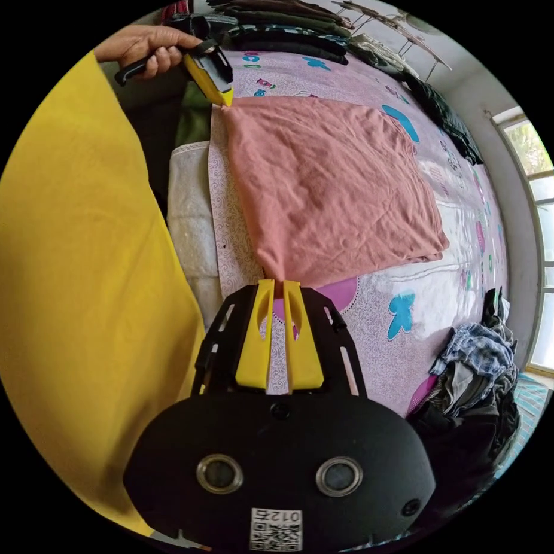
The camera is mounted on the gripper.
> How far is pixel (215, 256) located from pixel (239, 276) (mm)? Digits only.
36
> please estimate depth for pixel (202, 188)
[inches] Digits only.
6.8
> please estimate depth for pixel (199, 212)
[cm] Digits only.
17.5
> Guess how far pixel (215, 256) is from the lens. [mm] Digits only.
182
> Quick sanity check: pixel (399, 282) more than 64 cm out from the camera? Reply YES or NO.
NO
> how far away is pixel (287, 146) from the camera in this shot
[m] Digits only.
0.191
